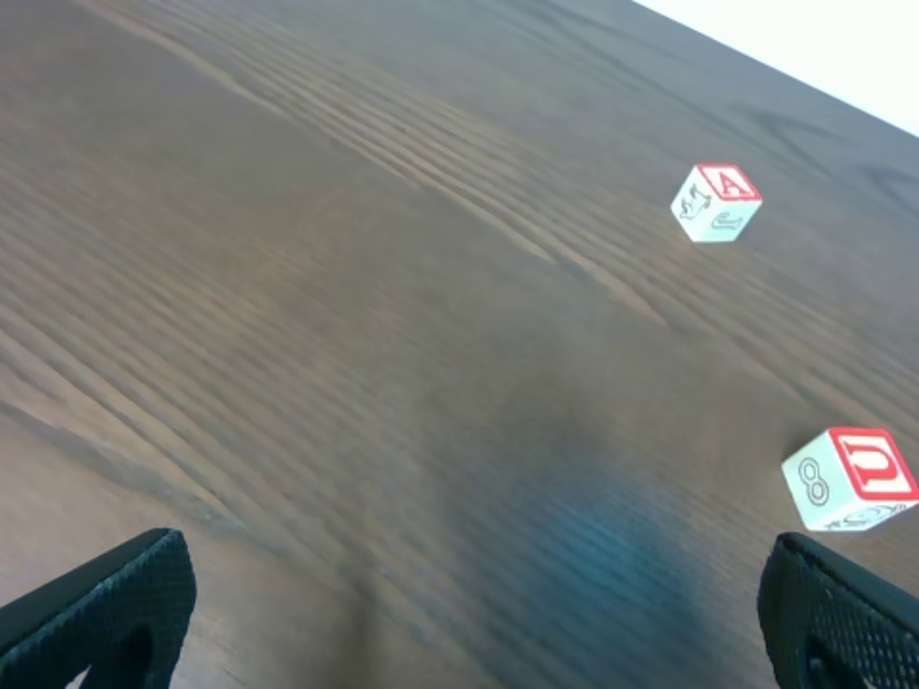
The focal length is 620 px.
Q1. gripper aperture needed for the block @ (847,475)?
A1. around 4.3 cm

